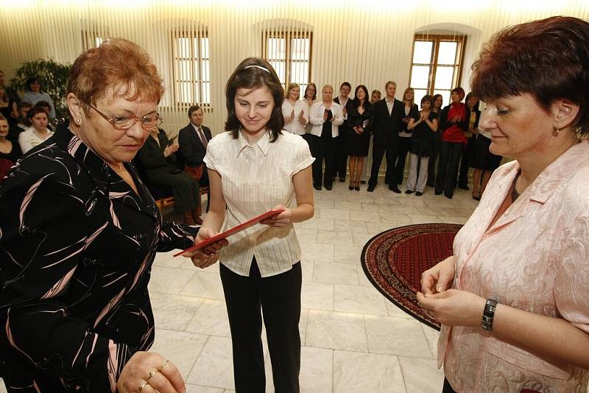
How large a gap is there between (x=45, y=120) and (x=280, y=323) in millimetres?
4804

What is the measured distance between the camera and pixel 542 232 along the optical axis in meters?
1.02

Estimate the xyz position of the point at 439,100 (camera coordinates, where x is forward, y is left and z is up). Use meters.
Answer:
(7.37, -2.84, 1.87)

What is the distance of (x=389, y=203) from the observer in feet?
22.5

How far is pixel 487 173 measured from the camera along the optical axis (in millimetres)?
7359

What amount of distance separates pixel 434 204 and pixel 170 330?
5.33m

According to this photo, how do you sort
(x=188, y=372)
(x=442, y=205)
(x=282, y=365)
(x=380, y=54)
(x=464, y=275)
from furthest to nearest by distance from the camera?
(x=380, y=54)
(x=442, y=205)
(x=188, y=372)
(x=282, y=365)
(x=464, y=275)

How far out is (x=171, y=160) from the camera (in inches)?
228

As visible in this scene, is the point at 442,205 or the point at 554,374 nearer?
the point at 554,374

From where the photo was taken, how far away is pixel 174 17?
8.52 meters

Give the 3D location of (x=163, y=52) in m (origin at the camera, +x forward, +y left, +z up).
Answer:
(8.83, 3.05, 3.36)

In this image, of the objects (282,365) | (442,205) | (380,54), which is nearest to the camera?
(282,365)

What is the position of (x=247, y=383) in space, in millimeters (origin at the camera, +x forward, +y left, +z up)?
(2053, 254, -1014)

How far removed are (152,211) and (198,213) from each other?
14.9 ft

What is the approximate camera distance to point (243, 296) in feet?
6.26

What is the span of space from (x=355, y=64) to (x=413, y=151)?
2.38 metres

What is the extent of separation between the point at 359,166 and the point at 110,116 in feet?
22.7

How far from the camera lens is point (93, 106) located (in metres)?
1.10

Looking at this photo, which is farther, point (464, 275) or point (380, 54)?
point (380, 54)

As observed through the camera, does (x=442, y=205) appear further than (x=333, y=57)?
No

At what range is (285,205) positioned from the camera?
1909mm

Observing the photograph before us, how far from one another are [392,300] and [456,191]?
16.6 ft

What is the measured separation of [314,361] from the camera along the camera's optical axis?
275 cm
